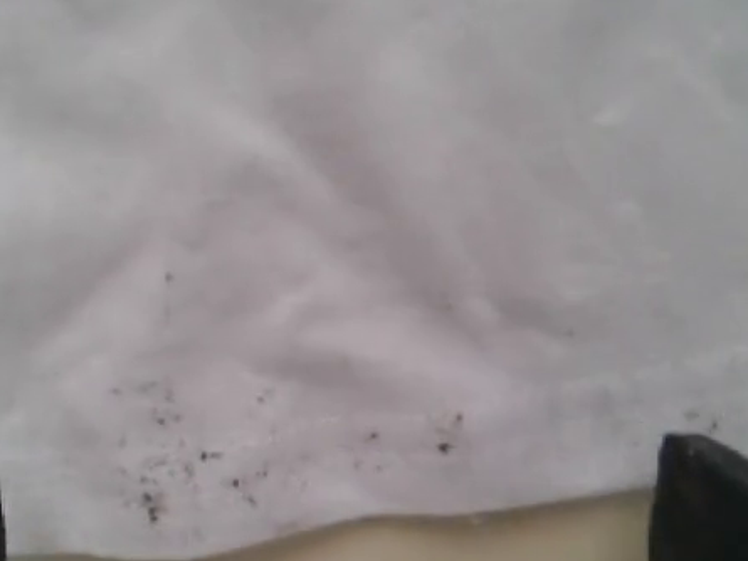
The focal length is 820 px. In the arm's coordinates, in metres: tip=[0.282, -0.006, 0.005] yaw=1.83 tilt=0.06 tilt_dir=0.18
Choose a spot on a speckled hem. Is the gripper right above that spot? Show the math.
Speckled hem: at (289, 501)
Spot straight below the gripper: (328, 434)
Gap right in the picture ≈ -0.006 m
Gap up in the picture ≈ -0.011 m
Picture right, in the arm's axes = (cos(yaw), sin(yaw)) = (cos(1.83), sin(1.83)) = (-0.256, 0.967)
Picture up, in the arm's axes = (-sin(yaw), cos(yaw)) = (-0.967, -0.256)
Move = gap right × picture right + gap up × picture up = -0.006 × (-0.256, 0.967) + (-0.011) × (-0.967, -0.256) = (0.012, -0.003) m
Target = tip + move = (0.282, -0.006) + (0.012, -0.003) = (0.294, -0.009) m
Length of the move = √(0.012² + (-0.003)²) = 0.012 m
Lined up (within 0.02 m)? 0.012 < 0.02, so yes
